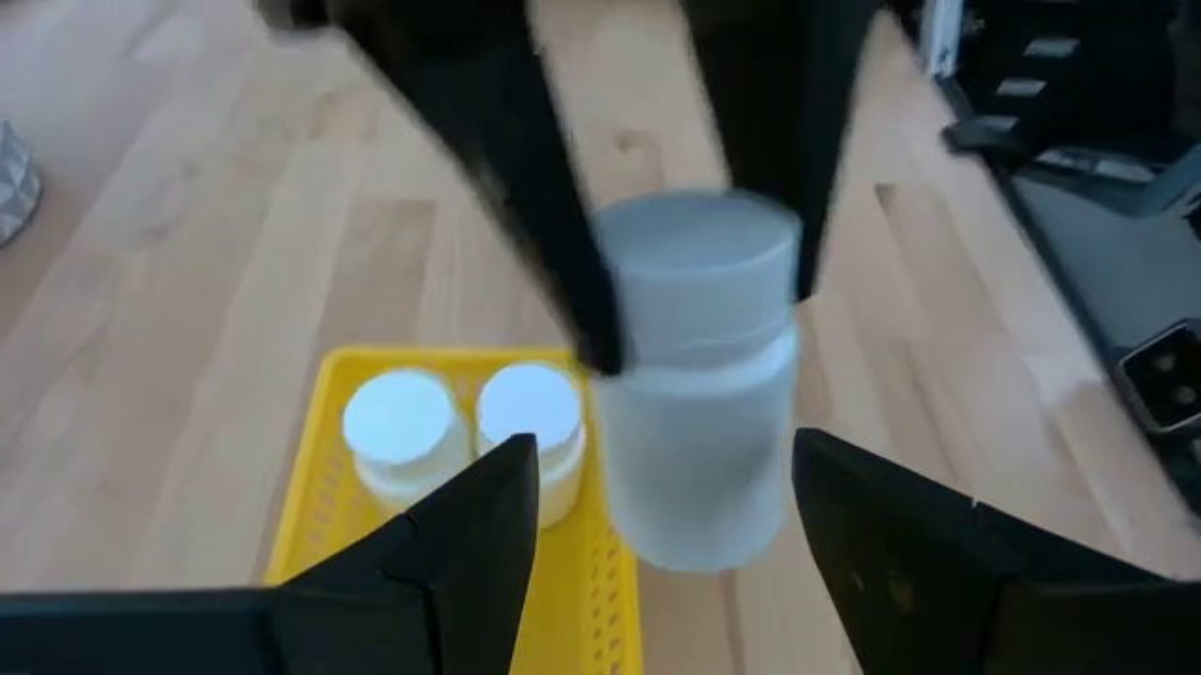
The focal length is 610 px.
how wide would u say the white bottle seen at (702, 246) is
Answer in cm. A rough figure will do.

roughly 4 cm

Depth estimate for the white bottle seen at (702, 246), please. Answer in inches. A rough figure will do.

Looks like 4 in.

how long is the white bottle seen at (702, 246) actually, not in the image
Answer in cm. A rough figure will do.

It's 8 cm long.

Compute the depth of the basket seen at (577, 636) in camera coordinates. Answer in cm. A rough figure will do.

Approximately 23 cm.

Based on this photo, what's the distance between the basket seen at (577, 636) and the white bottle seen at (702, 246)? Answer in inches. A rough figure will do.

I get 7 in.

